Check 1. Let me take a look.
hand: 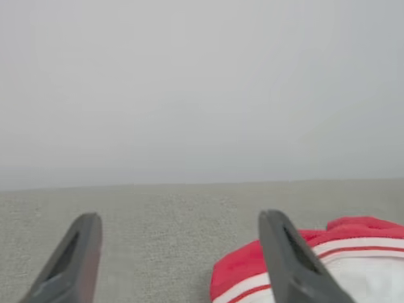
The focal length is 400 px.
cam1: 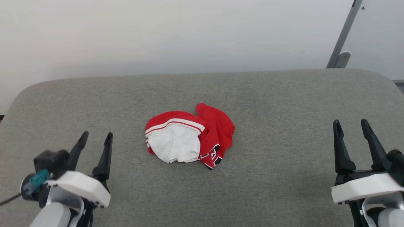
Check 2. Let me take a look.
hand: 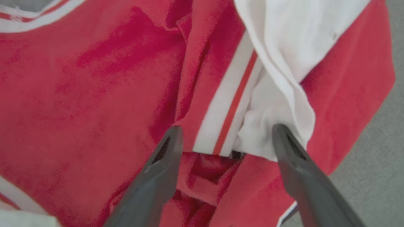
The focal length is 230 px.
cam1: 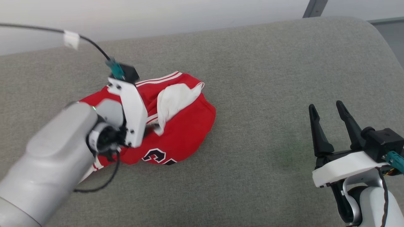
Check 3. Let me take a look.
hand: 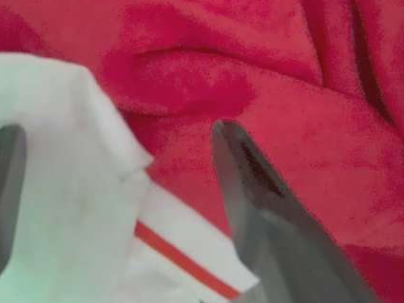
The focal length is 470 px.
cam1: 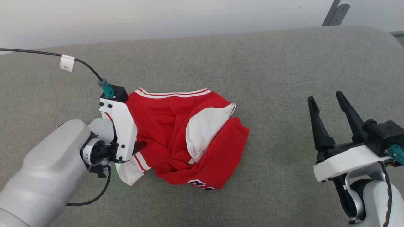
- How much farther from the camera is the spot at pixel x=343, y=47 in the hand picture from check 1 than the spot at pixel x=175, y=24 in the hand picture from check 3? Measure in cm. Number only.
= 49.0
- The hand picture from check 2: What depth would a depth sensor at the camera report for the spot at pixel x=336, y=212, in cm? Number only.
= 6.0
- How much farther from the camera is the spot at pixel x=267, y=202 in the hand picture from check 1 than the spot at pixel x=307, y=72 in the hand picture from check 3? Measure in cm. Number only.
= 30.5
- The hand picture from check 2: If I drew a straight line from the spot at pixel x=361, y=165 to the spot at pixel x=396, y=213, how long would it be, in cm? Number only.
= 6.3
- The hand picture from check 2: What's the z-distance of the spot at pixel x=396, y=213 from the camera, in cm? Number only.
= 18.5
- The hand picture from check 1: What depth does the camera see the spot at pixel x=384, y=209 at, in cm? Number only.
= 44.0
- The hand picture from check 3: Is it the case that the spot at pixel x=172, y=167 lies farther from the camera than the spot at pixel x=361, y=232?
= No.
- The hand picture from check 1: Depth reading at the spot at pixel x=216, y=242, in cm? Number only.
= 36.2
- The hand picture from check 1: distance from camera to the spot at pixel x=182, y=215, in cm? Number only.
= 40.5
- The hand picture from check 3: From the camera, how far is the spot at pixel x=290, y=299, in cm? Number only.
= 7.4
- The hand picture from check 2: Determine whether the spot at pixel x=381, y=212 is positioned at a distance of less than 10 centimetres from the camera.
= No.
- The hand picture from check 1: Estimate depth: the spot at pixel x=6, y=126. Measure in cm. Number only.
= 52.6
